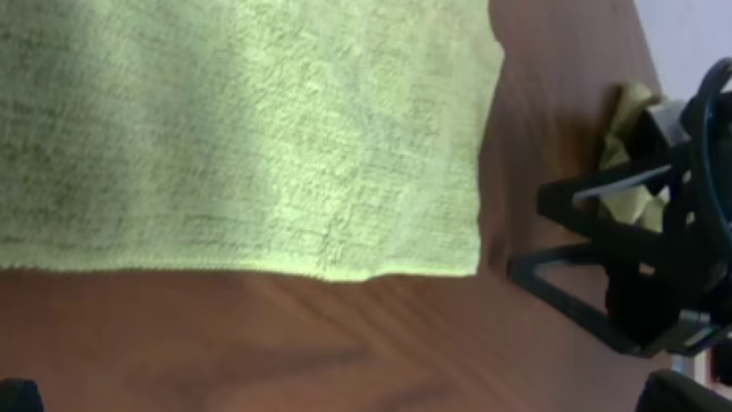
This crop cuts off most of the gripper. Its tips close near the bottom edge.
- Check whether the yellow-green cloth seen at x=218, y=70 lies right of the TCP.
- no
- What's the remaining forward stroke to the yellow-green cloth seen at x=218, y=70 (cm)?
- 11.1 cm
